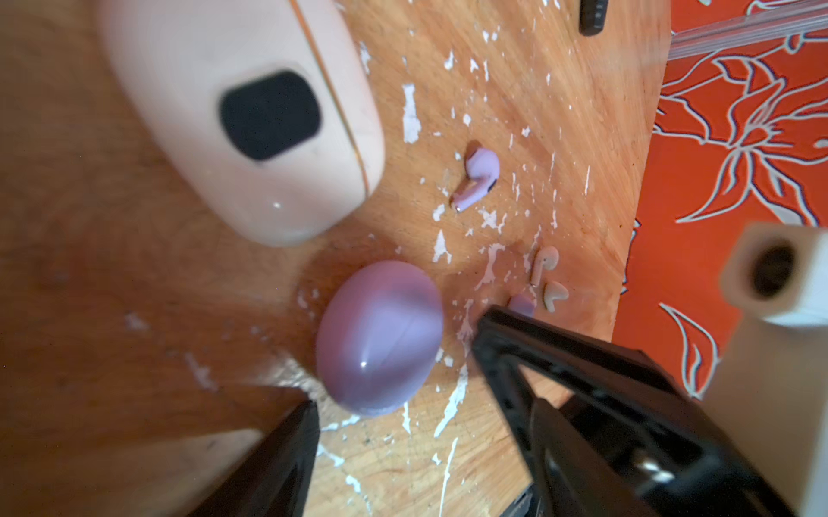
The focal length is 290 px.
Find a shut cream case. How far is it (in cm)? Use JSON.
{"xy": [242, 121], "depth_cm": 5.2}
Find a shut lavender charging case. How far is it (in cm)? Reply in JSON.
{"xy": [381, 335], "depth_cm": 8.7}
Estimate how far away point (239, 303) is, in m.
0.077
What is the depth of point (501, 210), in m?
0.174
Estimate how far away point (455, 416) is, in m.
0.168
